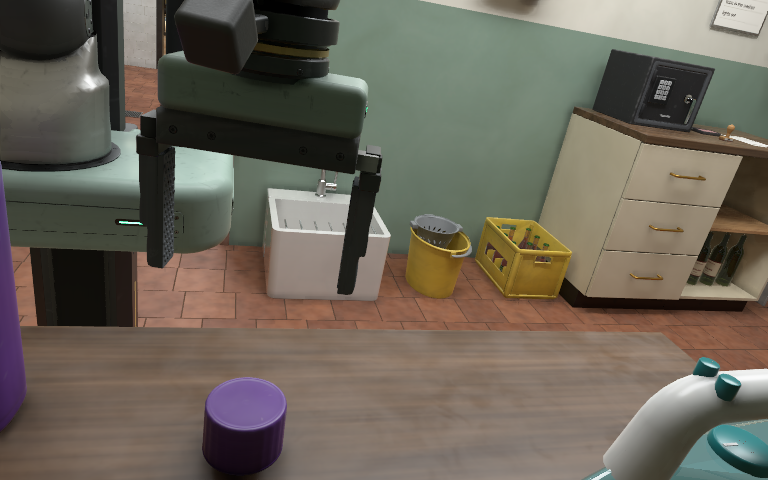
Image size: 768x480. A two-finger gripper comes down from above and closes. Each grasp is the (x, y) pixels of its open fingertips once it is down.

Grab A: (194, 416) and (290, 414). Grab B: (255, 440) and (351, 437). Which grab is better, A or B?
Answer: A

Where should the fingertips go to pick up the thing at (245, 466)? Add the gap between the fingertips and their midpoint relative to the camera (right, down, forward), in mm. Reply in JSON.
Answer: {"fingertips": [[187, 435], [297, 436]], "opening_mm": 78, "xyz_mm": [-102, 143, 393]}

